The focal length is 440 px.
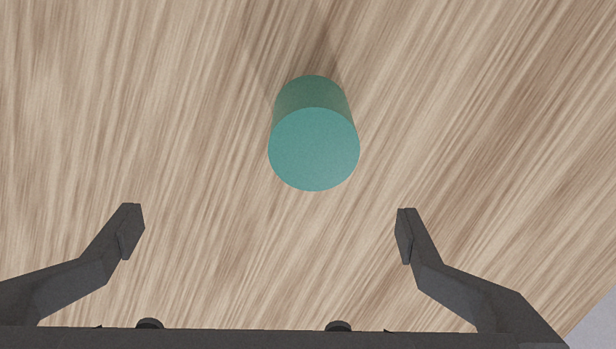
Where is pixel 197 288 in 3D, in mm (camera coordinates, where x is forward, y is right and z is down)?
(290, -73, 75)

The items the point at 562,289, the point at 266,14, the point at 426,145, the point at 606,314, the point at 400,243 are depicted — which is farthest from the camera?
the point at 606,314

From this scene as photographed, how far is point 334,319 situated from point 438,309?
0.072 metres

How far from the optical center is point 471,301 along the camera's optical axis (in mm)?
107

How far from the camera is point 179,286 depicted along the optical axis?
0.949 feet

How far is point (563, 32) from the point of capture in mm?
218

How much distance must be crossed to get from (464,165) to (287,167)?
0.114 m

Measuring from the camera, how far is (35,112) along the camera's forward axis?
0.761 ft

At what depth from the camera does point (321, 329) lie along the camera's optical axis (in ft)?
1.016

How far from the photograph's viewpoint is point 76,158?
9.64 inches

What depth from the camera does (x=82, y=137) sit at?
0.239 metres

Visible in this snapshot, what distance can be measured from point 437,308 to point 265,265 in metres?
0.123

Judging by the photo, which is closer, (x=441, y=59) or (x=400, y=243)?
(x=400, y=243)

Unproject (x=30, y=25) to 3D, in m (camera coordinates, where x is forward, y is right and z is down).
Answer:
(0.212, -0.134, -0.072)

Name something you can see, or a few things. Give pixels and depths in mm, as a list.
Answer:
- cylinder (312, 134): 186 mm

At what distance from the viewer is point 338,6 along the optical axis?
210 mm

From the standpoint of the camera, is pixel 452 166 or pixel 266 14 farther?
pixel 452 166

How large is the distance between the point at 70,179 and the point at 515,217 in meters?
0.265
